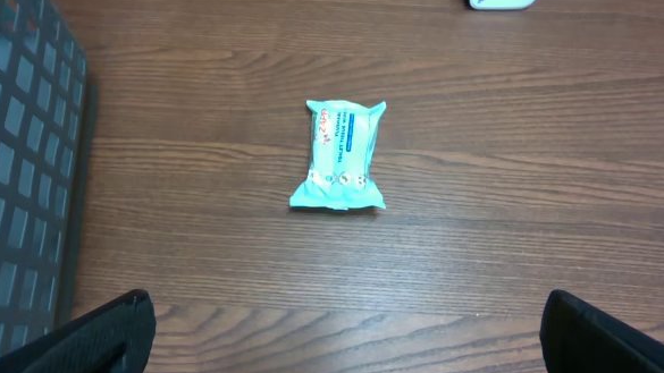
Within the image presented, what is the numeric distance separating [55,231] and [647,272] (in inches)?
20.34

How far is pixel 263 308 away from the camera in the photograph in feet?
1.06

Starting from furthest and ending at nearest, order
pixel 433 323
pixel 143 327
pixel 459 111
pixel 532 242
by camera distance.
pixel 459 111, pixel 532 242, pixel 433 323, pixel 143 327

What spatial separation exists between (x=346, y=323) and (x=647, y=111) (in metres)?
0.41

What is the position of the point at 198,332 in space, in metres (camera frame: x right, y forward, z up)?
(-0.113, 0.315, -0.124)

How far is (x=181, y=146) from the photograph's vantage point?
0.38 metres

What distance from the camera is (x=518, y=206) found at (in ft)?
1.19

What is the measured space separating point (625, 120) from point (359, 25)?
32.8 centimetres

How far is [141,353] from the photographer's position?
92 mm

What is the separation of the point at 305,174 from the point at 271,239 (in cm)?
7.4

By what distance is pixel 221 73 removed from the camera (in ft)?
1.38

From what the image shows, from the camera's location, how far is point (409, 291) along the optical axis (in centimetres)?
32.9

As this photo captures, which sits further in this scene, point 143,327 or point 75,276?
point 75,276

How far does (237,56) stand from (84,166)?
0.20 m

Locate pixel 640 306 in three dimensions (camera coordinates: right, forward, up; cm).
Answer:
(28.1, 32.6, -10.9)

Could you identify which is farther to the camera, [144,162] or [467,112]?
[467,112]

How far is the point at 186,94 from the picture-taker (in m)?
0.41

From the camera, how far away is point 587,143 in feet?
1.28

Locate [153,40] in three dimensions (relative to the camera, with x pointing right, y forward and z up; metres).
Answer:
(-0.212, 0.439, 0.174)

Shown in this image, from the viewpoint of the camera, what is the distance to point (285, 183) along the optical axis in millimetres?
369

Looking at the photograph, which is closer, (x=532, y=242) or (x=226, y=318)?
(x=226, y=318)

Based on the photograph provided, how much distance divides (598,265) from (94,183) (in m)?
0.49

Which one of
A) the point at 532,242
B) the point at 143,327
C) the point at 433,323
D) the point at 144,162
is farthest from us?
the point at 144,162
